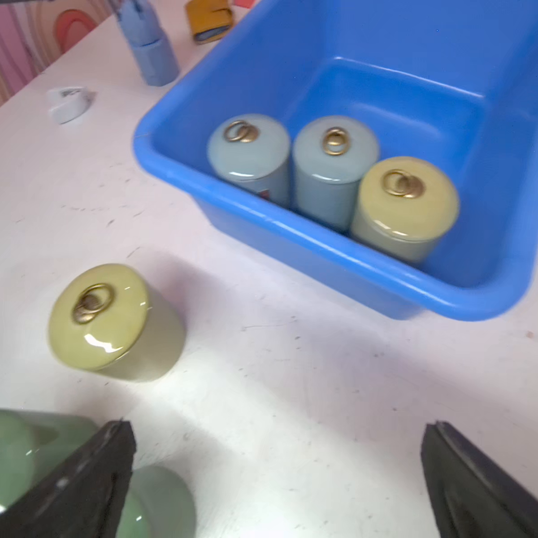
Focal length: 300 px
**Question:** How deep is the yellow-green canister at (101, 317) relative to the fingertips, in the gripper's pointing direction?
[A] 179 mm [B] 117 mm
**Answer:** [B]

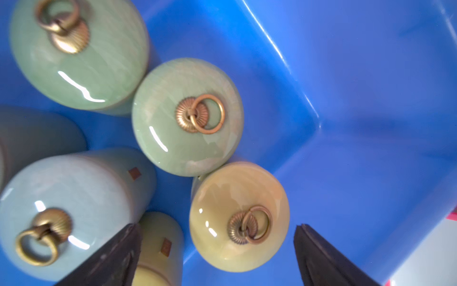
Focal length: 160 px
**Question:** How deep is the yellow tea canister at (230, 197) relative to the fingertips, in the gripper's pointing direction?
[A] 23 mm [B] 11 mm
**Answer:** [A]

